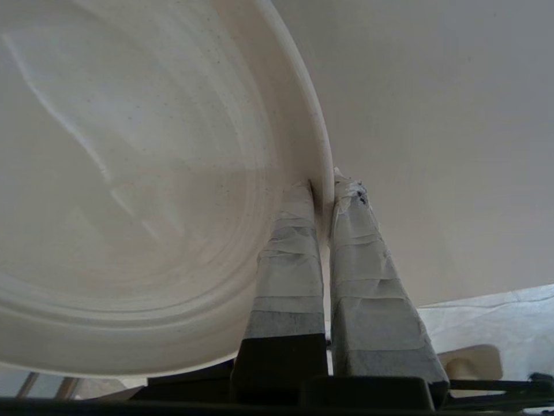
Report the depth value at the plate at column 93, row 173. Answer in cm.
Approximately 20 cm.

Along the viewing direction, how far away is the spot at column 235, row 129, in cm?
Approximately 18 cm.

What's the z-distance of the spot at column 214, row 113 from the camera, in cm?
Approximately 18 cm.

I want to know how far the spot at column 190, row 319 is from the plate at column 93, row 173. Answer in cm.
Approximately 10 cm.

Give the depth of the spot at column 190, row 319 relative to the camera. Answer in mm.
Approximately 214 mm.

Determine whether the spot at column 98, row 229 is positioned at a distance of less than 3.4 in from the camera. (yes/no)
No.

